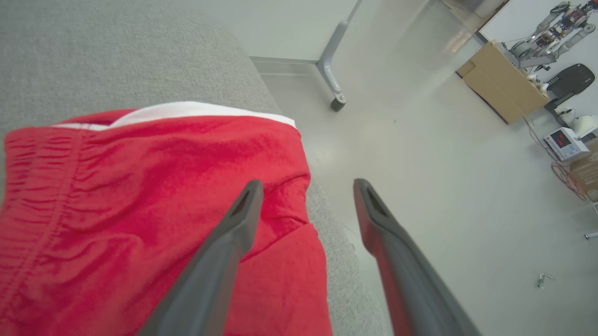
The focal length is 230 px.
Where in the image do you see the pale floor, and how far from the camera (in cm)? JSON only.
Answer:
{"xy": [444, 164], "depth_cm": 115.0}

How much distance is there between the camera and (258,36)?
2.258ft

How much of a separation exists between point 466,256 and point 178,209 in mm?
1121

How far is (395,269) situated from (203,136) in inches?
4.64

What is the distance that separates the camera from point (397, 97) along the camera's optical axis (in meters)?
1.298

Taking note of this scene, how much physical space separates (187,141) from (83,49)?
15.6cm

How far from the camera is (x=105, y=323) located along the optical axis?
3.56 inches

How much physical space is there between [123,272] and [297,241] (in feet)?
0.288

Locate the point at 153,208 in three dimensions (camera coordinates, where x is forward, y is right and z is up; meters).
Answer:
(0.114, -0.072, -0.021)

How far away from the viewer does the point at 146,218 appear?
0.364 feet

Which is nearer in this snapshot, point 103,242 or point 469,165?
point 103,242

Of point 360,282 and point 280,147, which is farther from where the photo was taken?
point 360,282

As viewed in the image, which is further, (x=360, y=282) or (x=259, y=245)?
(x=360, y=282)

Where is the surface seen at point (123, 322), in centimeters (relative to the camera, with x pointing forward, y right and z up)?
(9.4, -7.5, -6.6)

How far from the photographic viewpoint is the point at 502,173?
133.8 centimetres

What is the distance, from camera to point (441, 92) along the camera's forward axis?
1.570 m

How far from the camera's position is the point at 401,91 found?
1349 mm

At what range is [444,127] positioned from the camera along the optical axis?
4.379 feet
